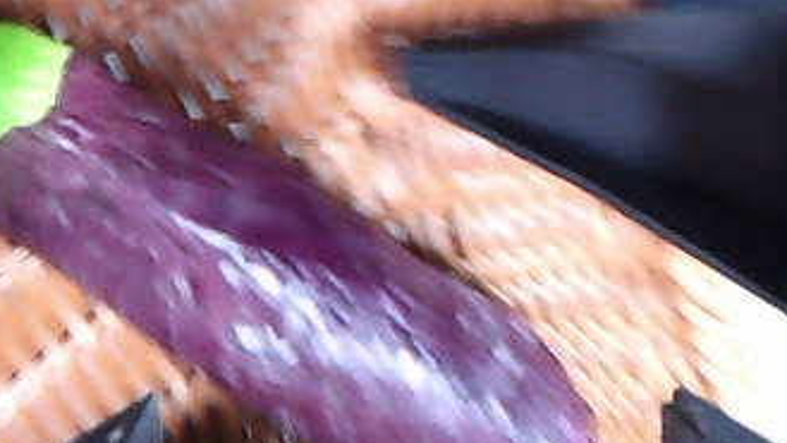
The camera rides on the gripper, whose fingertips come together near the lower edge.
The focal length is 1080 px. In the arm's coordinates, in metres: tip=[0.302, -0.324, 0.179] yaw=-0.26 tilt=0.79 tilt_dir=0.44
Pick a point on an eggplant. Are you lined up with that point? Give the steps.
Eggplant: at (381, 362)
Where the gripper would land if it went straight down: (412, 430)
Gap right in the image ~ 0.034 m (measured in the arm's xy plane; from this camera angle, the point appears left of the landing spot)
Gap up in the image ~ 0.007 m
Image right, in the arm's axes = (cos(yaw), sin(yaw)) = (cos(-0.26), sin(-0.26)) = (0.966, -0.257)
Image up, in the arm's axes = (-sin(yaw), cos(yaw)) = (0.257, 0.966)
Move = gap right * image right + gap up * image up = 0.034 * (0.966, -0.257) + 0.007 * (0.257, 0.966) = (0.035, -0.002) m
New position = tip + move = (0.302, -0.324) + (0.035, -0.002) = (0.337, -0.326) m
Distance to move = sqrt(0.035**2 + (-0.002)**2) = 0.035 m
Lined up (within 0.02 m)? 0.035 >= 0.02, so no
